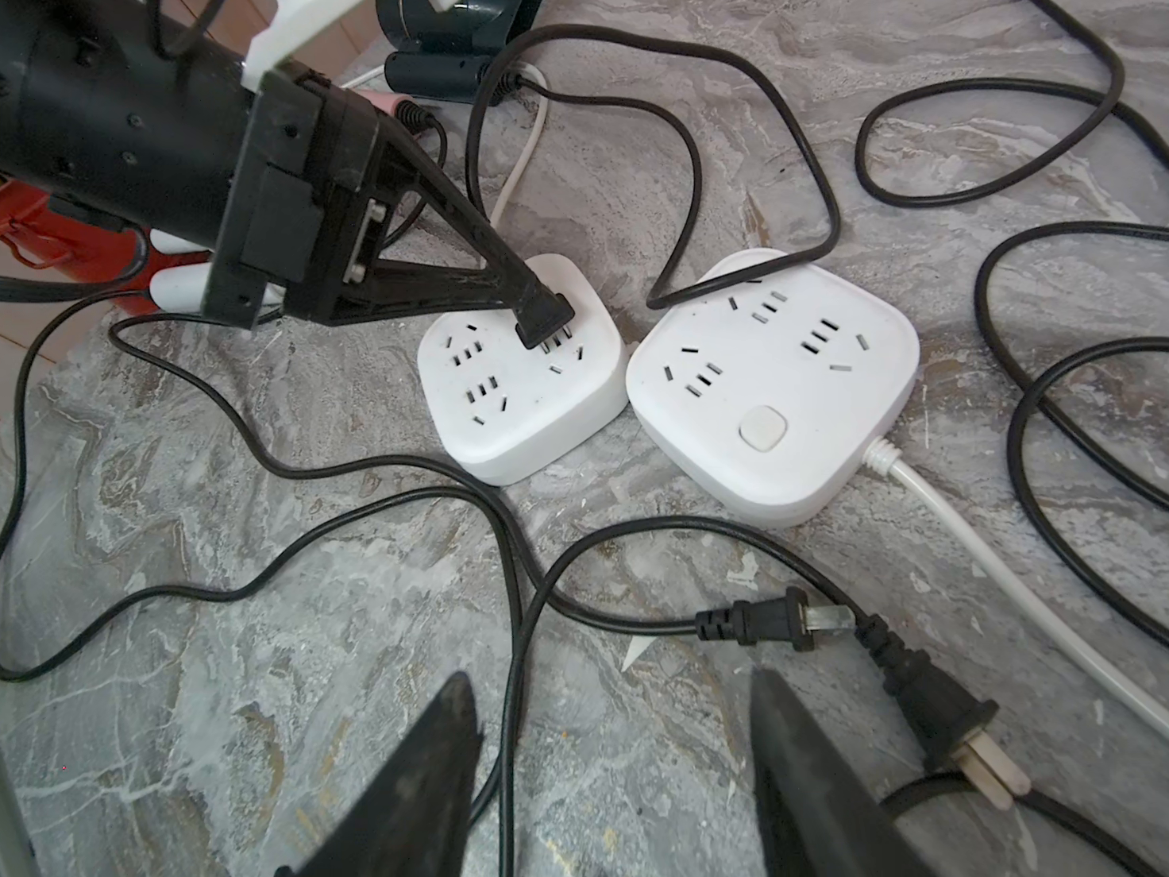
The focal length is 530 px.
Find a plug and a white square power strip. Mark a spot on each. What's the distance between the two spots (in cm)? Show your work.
Plug: at (782, 618), depth ≈ 17.9 cm
White square power strip: at (771, 373), depth ≈ 21.6 cm
Offset in the image plane ≈ 7.9 cm
Depth offset = 21.6 - 17.9 = 3.7 cm
Total distance = sqrt(offset in the image plane^2 + depth offset^2) = sqrt(7.9^2 + 3.7^2) = 8.7 cm
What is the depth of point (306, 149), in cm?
14.2
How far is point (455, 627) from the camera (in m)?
0.24
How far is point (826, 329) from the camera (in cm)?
21.7
